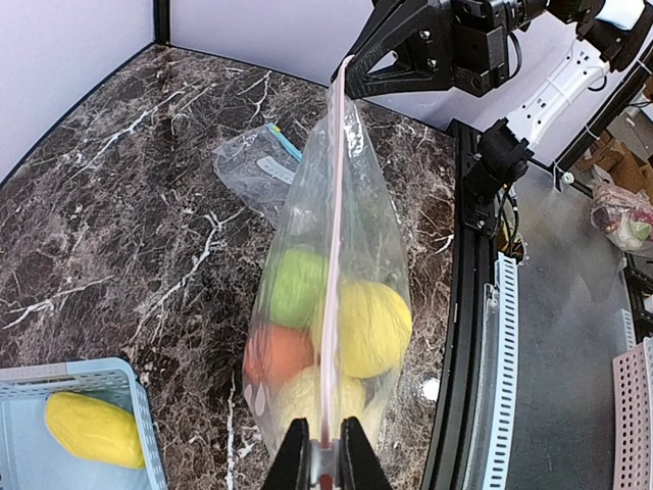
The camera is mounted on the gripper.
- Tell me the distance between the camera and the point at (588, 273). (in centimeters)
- Approx. 56.4 centimetres.
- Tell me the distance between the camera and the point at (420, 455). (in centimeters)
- Approx. 34.3 centimetres.
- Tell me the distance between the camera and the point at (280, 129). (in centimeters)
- Approx. 56.7 centimetres.
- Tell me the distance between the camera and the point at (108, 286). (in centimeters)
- Approx. 36.7 centimetres.
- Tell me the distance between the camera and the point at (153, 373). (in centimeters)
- Approx. 33.2 centimetres.
